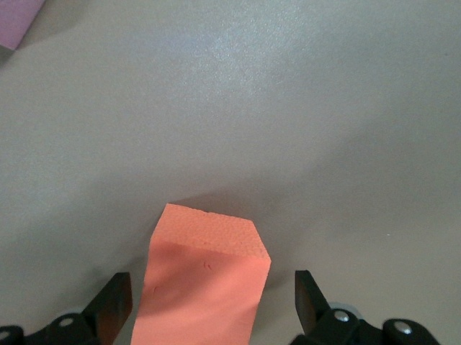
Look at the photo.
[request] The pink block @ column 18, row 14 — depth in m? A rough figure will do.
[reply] 0.15
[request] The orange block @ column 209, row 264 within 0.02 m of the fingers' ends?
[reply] no
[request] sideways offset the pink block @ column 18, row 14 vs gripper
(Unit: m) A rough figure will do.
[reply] left 0.11
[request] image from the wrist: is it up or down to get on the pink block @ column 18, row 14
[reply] up
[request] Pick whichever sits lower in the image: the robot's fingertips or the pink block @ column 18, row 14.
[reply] the robot's fingertips
